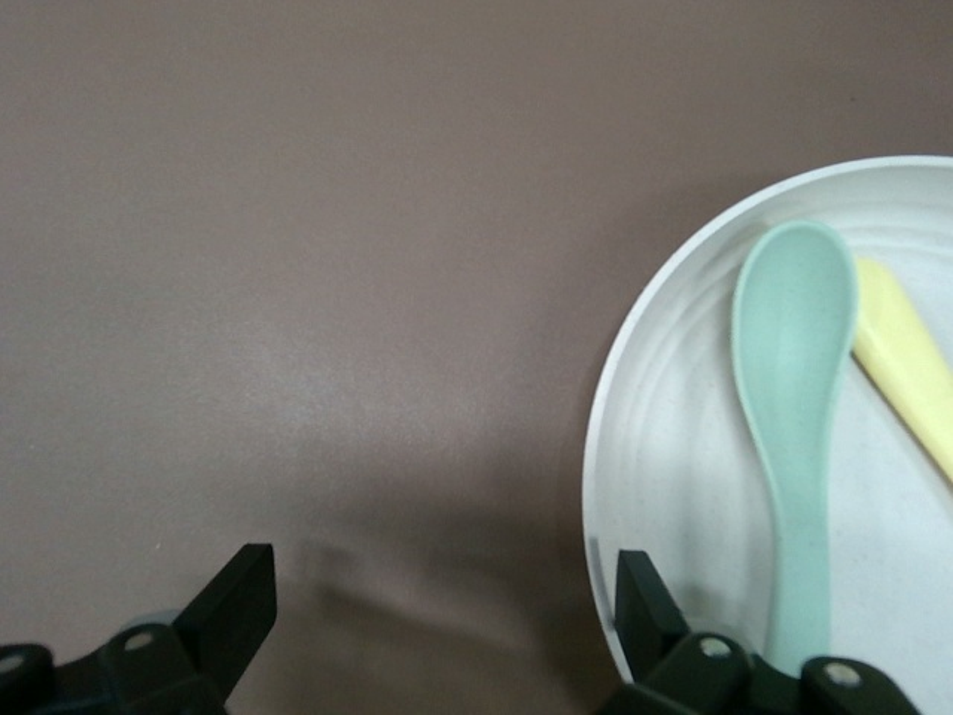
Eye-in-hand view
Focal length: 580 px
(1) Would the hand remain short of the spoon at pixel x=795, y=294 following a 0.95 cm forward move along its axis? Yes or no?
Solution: Yes
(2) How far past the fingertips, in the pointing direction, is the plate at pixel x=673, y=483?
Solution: 1.9 cm
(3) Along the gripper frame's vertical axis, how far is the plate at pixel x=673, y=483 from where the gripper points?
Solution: Up by 2.3 cm
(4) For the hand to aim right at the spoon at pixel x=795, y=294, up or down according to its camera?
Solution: Up
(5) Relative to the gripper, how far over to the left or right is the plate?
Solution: Right by 7.1 cm
